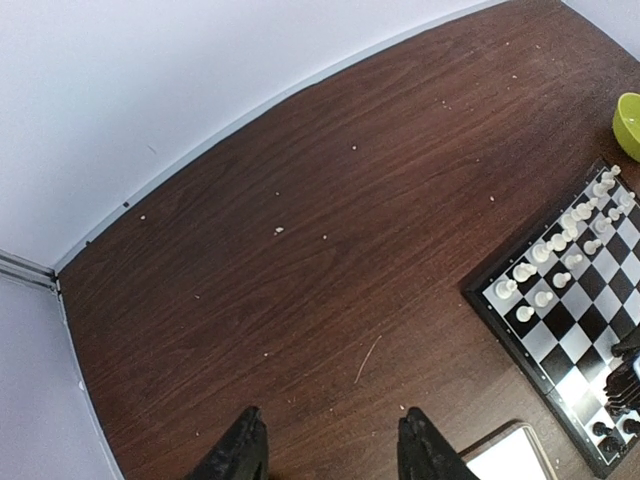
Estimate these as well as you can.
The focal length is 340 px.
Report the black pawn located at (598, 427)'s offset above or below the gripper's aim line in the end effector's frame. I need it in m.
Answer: Move 0.182 m down.
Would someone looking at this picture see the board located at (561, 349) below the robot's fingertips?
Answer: No.
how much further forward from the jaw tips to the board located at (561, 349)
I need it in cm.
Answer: I'd say 15.2 cm.
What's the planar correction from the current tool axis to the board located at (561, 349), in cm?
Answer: The gripper should go 23.6 cm right and 12.2 cm down.
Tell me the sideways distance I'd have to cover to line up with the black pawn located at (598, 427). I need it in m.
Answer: That's 0.279 m right.
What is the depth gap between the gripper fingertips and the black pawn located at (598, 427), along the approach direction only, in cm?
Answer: Roughly 8.2 cm ahead of the tips.
